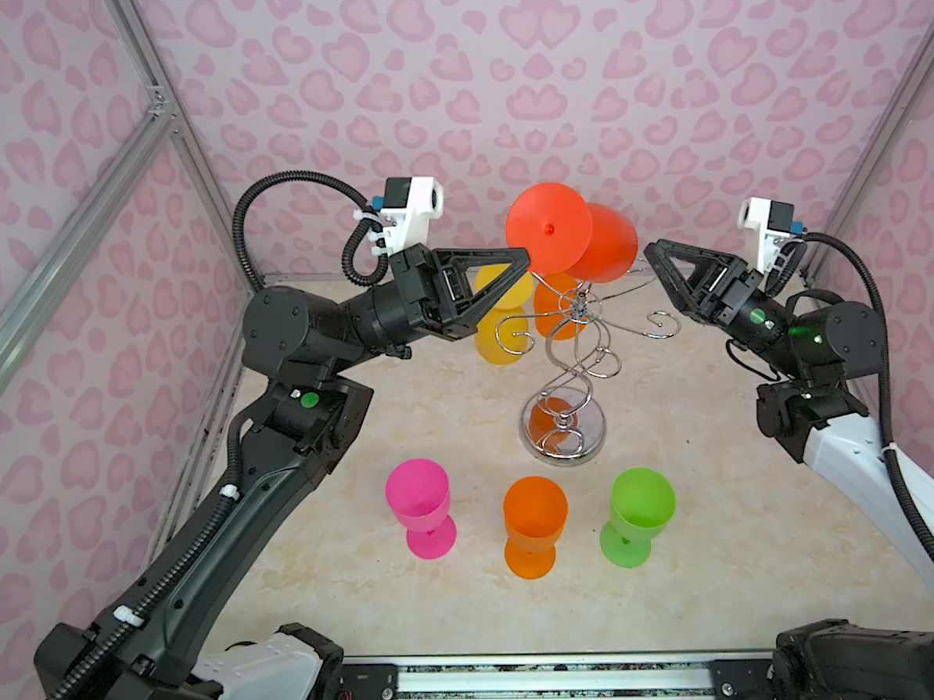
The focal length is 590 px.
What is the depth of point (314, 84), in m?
0.95
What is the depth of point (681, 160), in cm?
106.4
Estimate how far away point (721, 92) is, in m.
0.97
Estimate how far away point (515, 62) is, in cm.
92.9
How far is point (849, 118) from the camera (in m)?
1.00
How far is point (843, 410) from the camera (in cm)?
57.6
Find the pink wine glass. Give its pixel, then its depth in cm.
(418, 491), 79.2 cm
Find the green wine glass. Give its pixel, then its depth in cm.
(644, 504), 80.7 cm
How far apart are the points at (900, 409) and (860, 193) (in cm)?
39.7
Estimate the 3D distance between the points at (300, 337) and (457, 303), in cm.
12.5
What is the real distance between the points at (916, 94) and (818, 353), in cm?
66.5
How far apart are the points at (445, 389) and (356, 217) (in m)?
0.57
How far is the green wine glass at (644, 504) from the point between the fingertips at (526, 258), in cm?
47.1
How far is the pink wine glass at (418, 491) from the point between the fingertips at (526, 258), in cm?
43.3
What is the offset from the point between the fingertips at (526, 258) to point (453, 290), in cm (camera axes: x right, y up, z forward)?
-6.2, -2.7, -0.2
